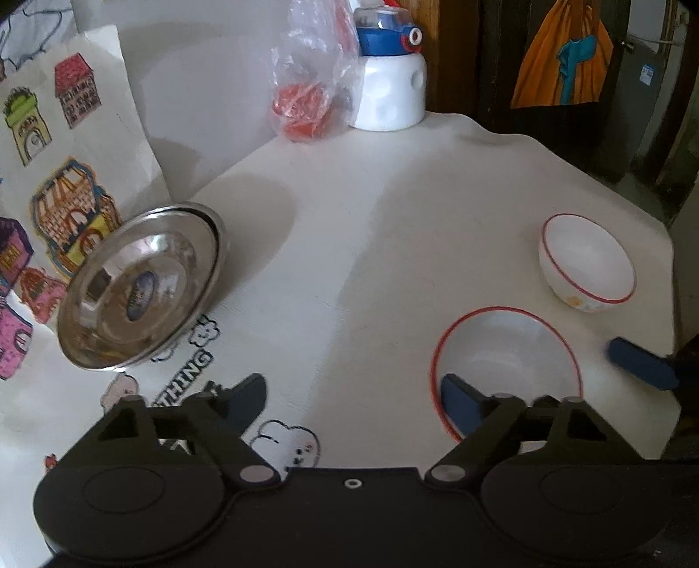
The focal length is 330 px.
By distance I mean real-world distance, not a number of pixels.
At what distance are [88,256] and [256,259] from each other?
0.17 metres

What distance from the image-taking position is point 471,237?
0.25m

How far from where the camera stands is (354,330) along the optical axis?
21.4 centimetres

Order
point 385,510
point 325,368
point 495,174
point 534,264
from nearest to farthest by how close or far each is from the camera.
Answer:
point 385,510
point 325,368
point 534,264
point 495,174

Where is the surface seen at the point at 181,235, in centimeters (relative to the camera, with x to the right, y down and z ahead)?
(-14.4, -5.4, 24.4)

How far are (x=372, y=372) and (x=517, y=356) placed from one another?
96 millimetres

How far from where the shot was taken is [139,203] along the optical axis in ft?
0.86

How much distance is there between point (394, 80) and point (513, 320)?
287 mm

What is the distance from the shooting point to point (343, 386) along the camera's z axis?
0.19m

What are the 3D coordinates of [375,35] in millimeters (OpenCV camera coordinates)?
(24, -279, 260)

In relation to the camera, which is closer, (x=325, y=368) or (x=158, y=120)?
(x=325, y=368)

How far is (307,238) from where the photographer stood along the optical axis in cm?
26.3

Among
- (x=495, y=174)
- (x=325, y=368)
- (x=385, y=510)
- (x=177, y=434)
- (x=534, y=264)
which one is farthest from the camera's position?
(x=495, y=174)

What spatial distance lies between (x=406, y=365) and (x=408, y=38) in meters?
0.33

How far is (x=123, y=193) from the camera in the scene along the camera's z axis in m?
0.24

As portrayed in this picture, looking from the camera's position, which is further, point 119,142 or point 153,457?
point 119,142

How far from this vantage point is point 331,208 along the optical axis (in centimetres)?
28.2

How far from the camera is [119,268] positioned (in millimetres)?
236

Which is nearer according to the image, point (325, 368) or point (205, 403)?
point (205, 403)

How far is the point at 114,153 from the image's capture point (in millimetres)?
217

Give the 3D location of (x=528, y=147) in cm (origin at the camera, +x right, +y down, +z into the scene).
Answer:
(21.7, -18.8, 32.9)

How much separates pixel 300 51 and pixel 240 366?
305 millimetres

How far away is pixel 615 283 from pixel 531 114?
70.3 cm
